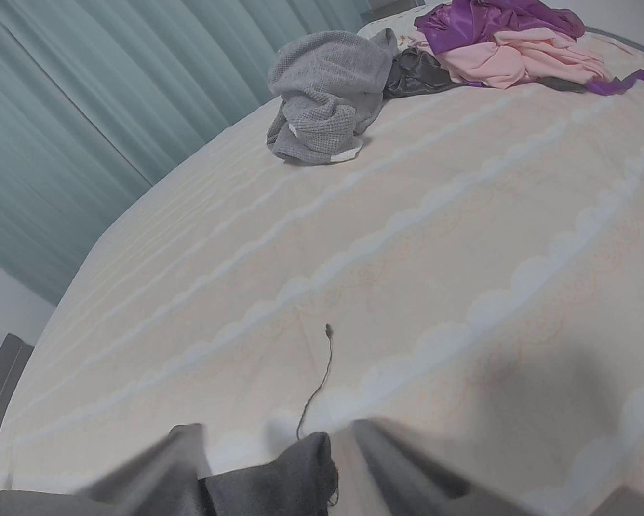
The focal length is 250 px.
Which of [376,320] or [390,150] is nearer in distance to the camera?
[376,320]

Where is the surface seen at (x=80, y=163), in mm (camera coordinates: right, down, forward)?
(-1396, -646, 1044)

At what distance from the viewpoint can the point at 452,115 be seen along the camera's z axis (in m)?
0.240

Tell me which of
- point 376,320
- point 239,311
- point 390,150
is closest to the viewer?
point 376,320

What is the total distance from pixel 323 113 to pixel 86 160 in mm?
1661

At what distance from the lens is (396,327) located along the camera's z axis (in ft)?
0.380

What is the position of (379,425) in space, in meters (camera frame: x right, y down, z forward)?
(0.025, 0.065, 0.087)

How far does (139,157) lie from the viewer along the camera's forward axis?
1180 mm

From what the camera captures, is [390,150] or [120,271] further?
[120,271]

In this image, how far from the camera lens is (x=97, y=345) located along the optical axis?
232mm

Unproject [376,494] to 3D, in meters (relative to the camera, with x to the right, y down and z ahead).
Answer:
(0.025, 0.085, 0.068)

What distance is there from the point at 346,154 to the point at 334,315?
0.178m

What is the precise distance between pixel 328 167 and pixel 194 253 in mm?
173

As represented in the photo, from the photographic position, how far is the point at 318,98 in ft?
0.787

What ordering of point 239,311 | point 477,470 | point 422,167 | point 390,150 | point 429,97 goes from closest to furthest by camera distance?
point 477,470, point 239,311, point 422,167, point 390,150, point 429,97

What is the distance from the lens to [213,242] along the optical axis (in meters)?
0.256

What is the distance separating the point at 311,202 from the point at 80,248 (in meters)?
2.057

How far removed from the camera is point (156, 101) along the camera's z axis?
1.053 metres

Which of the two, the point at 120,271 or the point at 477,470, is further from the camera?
the point at 120,271

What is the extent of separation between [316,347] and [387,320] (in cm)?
3.8

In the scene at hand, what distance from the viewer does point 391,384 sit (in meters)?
0.098

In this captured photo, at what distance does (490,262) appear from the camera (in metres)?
0.119

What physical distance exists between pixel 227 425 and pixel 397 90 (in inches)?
16.71
